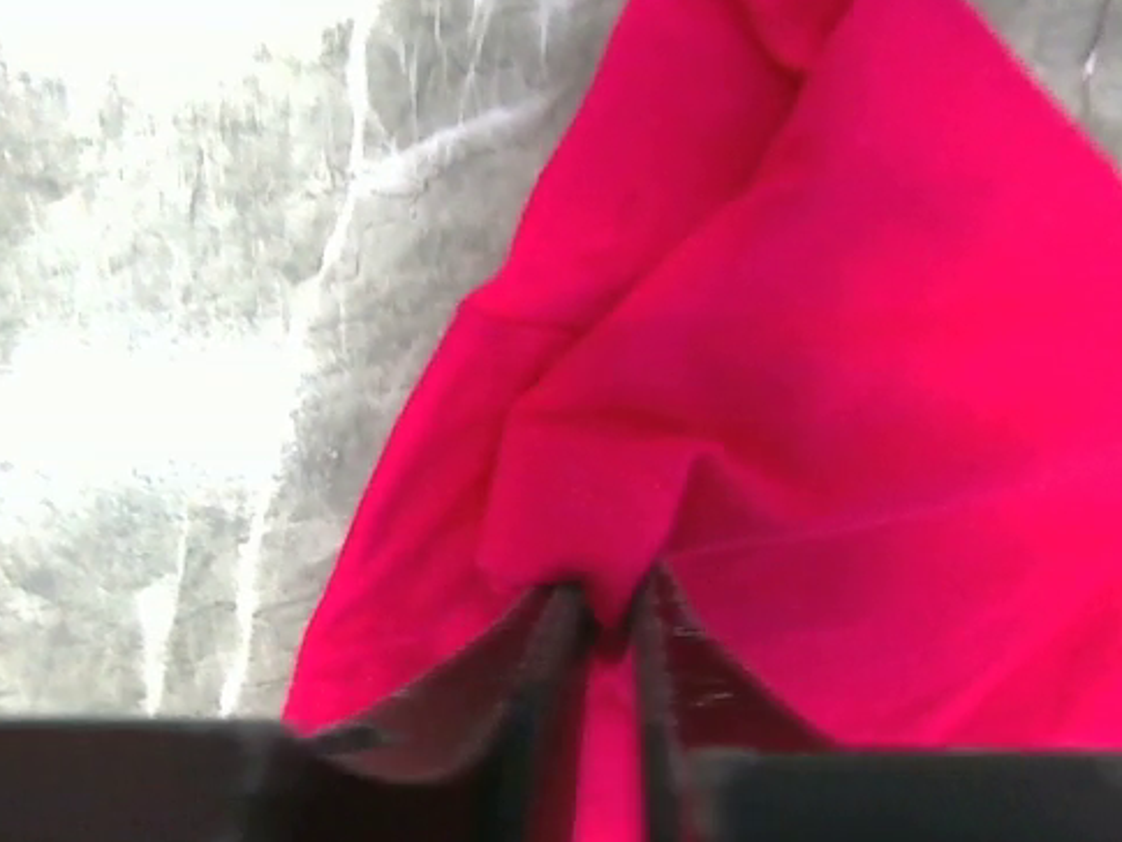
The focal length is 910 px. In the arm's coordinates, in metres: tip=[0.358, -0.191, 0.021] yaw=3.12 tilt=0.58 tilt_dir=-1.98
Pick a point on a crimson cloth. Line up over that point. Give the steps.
Crimson cloth: pixel (831, 338)
Going straight down, the gripper lands at: (607, 566)
Gap right in the picture: about 0.036 m
Gap up in the picture: about 0.038 m
Picture right, in the arm's axes = (cos(yaw), sin(yaw)) = (cos(3.12), sin(3.12)) = (-1.000, 0.022)
Picture up, in the arm's axes = (-sin(yaw), cos(yaw)) = (-0.022, -1.000)
Move = gap right * picture right + gap up * picture up = 0.036 * (-1.000, 0.022) + 0.038 * (-0.022, -1.000) = (-0.037, -0.037) m
Target = tip + move = (0.358, -0.191) + (-0.037, -0.037) = (0.321, -0.228) m
Length of the move = sqrt((-0.037)^2 + (-0.037)^2) = 0.052 m
Lined up before the move (within 0.02 m)? 0.052 >= 0.02, so no
